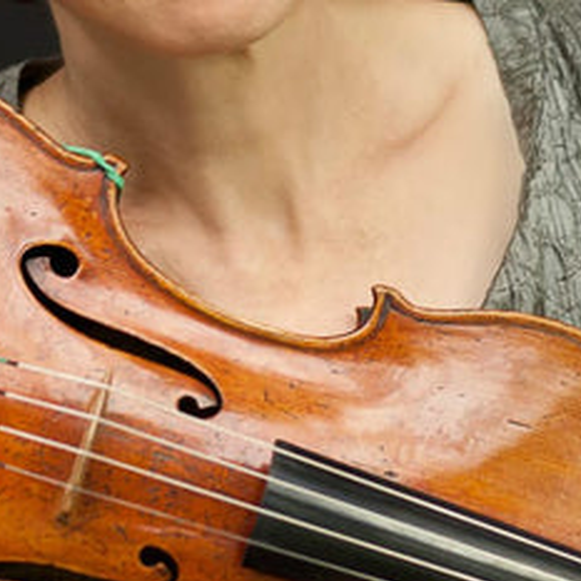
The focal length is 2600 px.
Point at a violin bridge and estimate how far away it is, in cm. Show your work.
Pixel: (83, 452)
Edge pixels: (61, 524), (108, 372)
Span in the image = √((108 − 61)² + (524 − 372)²) = 159 px
Actual span ≈ 4.7 cm
Depth = focal length × actual span ÷ span in the image = 2600 × 4.7 ÷ 159 = 76.9 cm
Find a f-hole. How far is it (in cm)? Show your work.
Pixel: (113, 335)
Edge pixels: (23, 255), (218, 412)
Span in the image = √((218 − 23)² + (412 − 255)²) = 250 px
Actual span ≈ 7.7 cm
Depth = focal length × actual span ÷ span in the image = 2600 × 7.7 ÷ 250 = 80.1 cm
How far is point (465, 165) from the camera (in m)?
0.906
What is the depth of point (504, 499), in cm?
77.8
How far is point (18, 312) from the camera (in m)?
0.786
